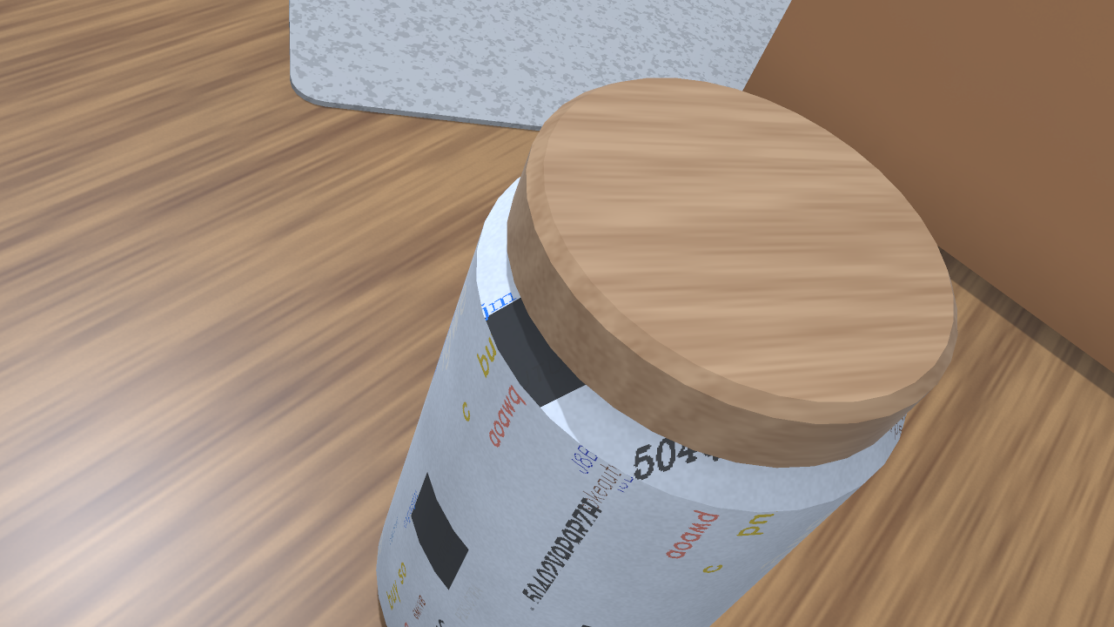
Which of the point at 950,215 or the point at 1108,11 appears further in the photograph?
the point at 950,215

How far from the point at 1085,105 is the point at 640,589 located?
26.5 cm

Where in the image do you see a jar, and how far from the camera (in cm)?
(661, 367), 11.5 cm

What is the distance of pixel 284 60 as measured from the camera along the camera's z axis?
0.331 m

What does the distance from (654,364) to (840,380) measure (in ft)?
0.083

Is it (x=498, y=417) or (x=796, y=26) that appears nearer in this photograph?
(x=498, y=417)

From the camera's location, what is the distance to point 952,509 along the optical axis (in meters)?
0.288

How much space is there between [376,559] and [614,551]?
10.2cm

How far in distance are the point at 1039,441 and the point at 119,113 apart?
0.325 meters

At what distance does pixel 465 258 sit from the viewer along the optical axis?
0.295 meters

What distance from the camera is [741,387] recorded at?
11.4 centimetres

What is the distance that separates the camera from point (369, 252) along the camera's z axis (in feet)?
0.935

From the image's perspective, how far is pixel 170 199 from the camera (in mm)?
275

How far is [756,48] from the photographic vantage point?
1.421 ft

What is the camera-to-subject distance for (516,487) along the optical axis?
14.1cm

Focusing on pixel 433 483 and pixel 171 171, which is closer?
pixel 433 483

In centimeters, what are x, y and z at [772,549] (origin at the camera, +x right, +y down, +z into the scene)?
(3.3, 3.7, 14.3)

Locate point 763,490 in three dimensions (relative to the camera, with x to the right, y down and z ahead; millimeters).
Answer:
(29, 24, 128)
